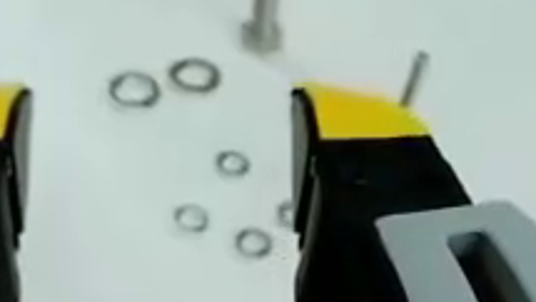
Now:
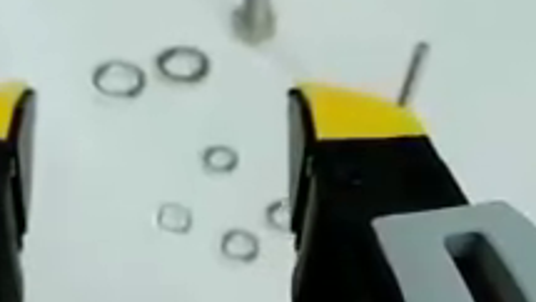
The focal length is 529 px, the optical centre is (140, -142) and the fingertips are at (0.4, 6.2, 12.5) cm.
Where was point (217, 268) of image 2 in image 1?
[231, 266]
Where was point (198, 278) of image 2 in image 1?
[211, 278]
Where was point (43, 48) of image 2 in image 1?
[55, 61]
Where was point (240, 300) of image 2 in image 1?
[251, 299]
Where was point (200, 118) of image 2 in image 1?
[213, 125]
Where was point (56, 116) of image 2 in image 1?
[67, 122]
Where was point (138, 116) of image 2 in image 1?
[153, 124]
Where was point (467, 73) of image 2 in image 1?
[464, 86]
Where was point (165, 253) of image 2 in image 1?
[180, 254]
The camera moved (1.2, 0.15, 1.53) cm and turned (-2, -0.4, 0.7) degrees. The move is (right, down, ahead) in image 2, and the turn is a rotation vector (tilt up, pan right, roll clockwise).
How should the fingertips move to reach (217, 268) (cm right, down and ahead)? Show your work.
Match in image 1: (231, 266)
Lens distortion: too large to triangulate
Depth by eye ≈ 17.5 cm
Right of the camera ≈ 3.3 cm
Down from the camera ≈ 17.6 cm
From the fingertips = (right, down, depth) − fingertips = (3.3, 17.6, 17.5) − (0.4, 6.2, 12.5) = (2.9, 11.4, 5.0) cm
Between the fingers? no
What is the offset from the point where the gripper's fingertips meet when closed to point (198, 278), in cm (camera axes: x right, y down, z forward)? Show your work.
Match in image 1: (211, 278)
Lens distortion: too large to triangulate
Depth by eye ≈ 17.1 cm
Right of the camera ≈ 2.5 cm
Down from the camera ≈ 17.8 cm
From the fingertips = (right, down, depth) − fingertips = (2.5, 17.8, 17.1) − (0.4, 6.2, 12.5) = (2.1, 11.6, 4.6) cm
Between the fingers? no
